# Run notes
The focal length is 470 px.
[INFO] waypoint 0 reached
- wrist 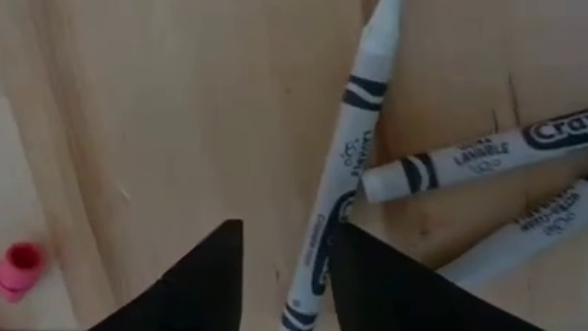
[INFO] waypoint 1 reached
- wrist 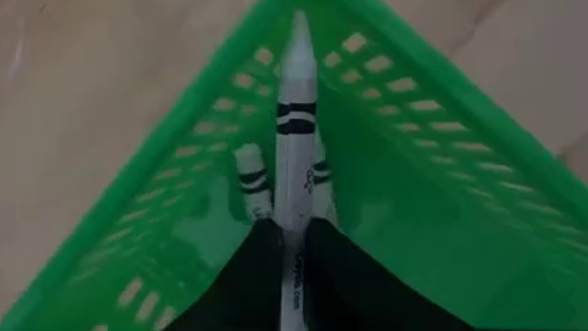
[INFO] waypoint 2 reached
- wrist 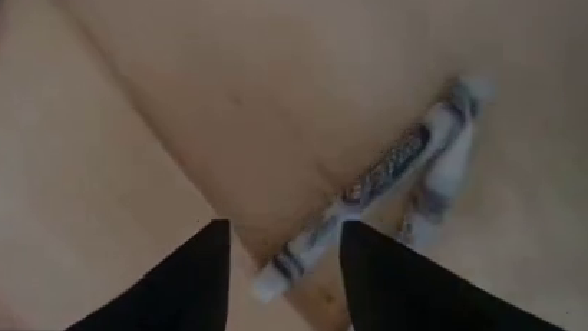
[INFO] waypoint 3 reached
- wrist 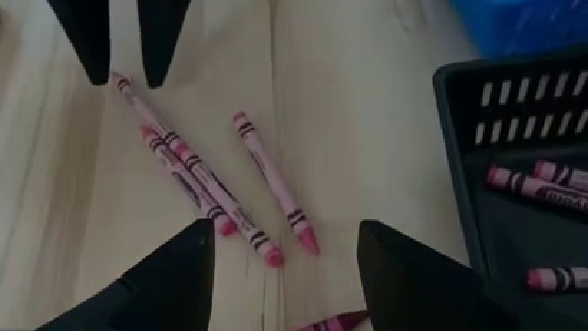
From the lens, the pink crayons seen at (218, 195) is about 9.3 inches away.
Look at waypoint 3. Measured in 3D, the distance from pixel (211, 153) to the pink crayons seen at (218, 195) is 1.2 inches.
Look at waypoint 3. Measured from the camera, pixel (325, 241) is 8.8 inches away.
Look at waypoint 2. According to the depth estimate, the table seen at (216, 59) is 4.7 inches from the camera.
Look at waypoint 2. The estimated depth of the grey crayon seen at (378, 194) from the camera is 4.9 inches.
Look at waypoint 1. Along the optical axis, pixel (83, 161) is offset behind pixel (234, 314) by 3.4 inches.
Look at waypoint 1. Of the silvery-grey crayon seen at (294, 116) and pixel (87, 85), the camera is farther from pixel (87, 85).
